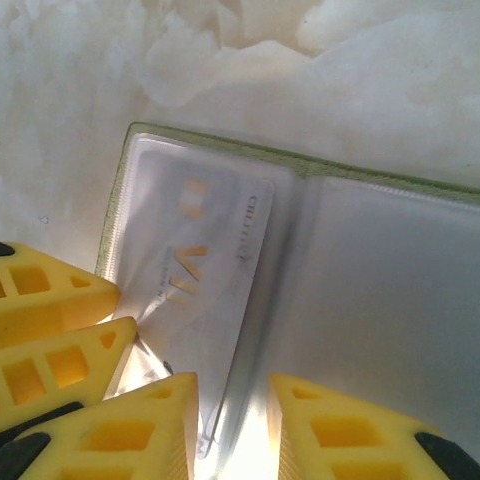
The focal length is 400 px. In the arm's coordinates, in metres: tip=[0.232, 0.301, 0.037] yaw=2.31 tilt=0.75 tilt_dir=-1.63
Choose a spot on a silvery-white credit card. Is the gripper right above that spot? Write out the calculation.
Silvery-white credit card: pixel (194, 214)
Where the gripper would land: (279, 370)
Gap right in the image ≈ -0.029 m
Gap up in the image ≈ 0.047 m
Image right, in the arm's axes = (cos(yaw), sin(yaw)) = (cos(2.31), sin(2.31)) = (-0.674, 0.739)
Image up, in the arm's axes = (-sin(yaw), cos(yaw)) = (-0.739, -0.674)
Move = gap right * image right + gap up * image up = -0.029 * (-0.674, 0.739) + 0.047 * (-0.739, -0.674) = (-0.015, -0.053) m
New position = tip + move = (0.232, 0.301) + (-0.015, -0.053) = (0.217, 0.248) m
Length of the move = sqrt((-0.015)^2 + (-0.053)^2) = 0.055 m
Lined up (within 0.02 m)? 0.055 >= 0.02, so no
